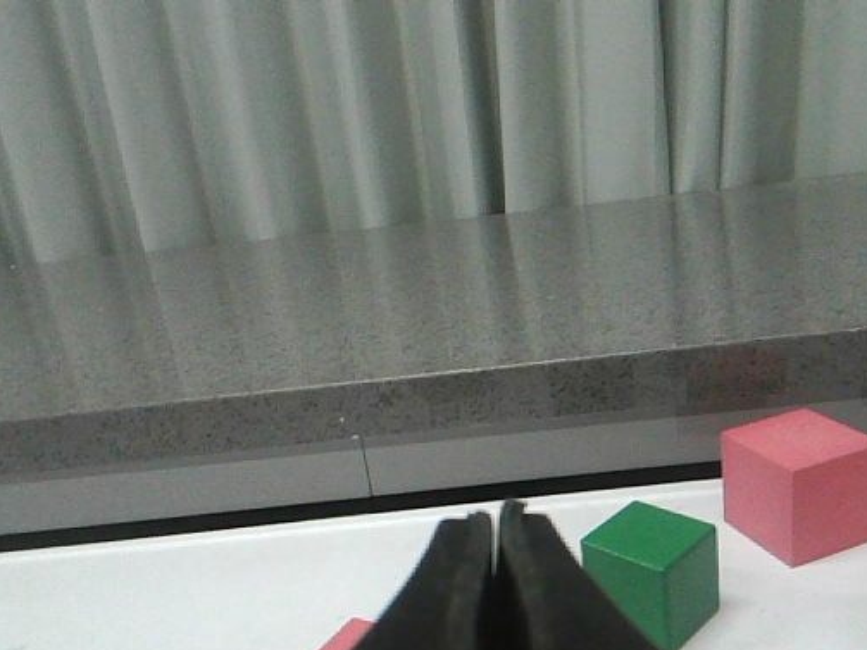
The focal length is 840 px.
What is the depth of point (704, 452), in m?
0.557
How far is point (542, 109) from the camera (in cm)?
108.6
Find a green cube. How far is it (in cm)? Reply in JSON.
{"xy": [650, 556], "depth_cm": 39.9}
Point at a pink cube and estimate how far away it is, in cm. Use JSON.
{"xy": [804, 473], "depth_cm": 44.0}
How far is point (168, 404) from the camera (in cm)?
54.6
